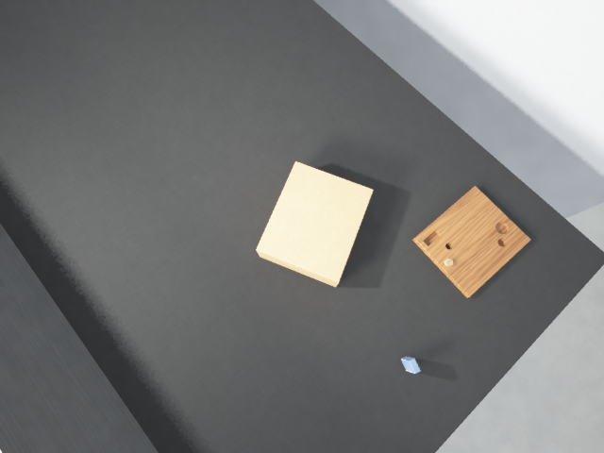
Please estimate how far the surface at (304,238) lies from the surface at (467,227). 0.32 m
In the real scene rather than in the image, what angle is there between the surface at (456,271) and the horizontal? 0°
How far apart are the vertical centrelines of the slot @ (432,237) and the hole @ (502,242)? 0.13 m
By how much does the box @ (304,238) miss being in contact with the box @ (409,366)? 0.17 m
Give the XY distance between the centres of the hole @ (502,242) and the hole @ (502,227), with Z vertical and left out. 0.03 m
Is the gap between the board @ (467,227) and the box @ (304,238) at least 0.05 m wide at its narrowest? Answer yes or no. Yes
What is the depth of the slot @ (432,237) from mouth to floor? 0.01 m
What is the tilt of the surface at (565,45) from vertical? 0°
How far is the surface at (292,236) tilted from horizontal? 0°
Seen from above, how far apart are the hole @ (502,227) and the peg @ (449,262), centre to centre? 0.13 m
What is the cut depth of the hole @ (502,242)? 0.01 m
